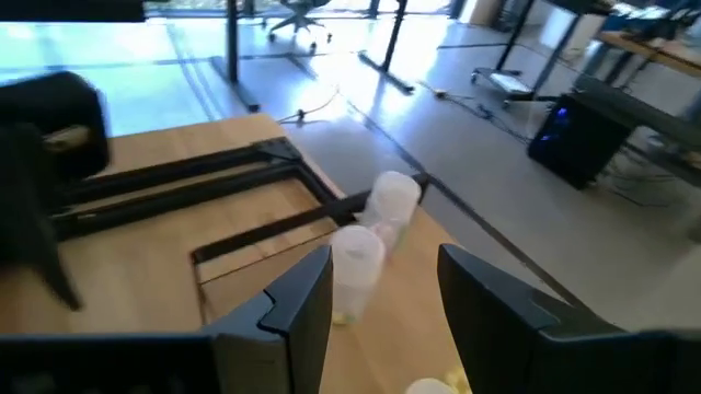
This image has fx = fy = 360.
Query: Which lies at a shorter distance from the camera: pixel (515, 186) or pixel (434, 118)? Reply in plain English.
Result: Pixel (515, 186), I think.
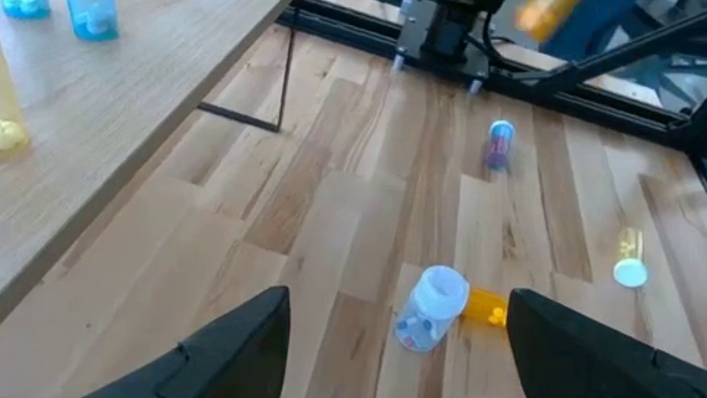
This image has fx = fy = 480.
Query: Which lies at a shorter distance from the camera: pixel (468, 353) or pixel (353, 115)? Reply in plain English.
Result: Pixel (468, 353), I think.
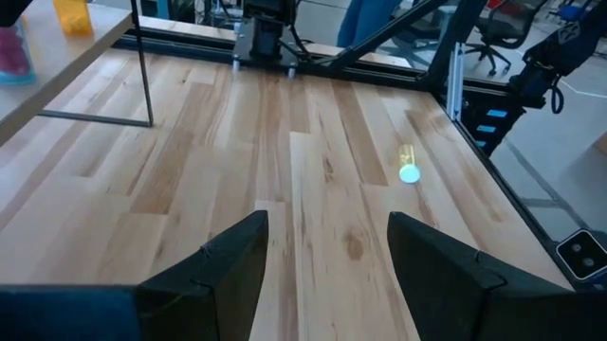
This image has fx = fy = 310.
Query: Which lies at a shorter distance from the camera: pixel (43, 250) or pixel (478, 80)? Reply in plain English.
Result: Pixel (43, 250), I think.
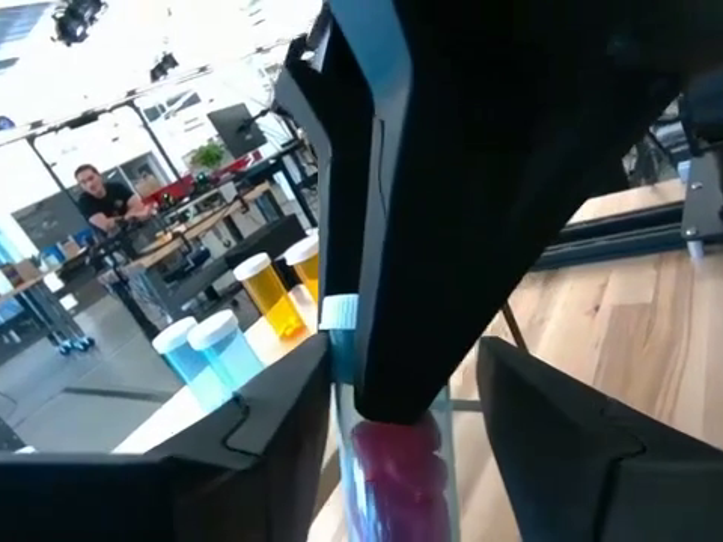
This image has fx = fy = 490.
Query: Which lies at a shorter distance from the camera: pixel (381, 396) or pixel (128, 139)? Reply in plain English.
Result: Pixel (381, 396), I think.
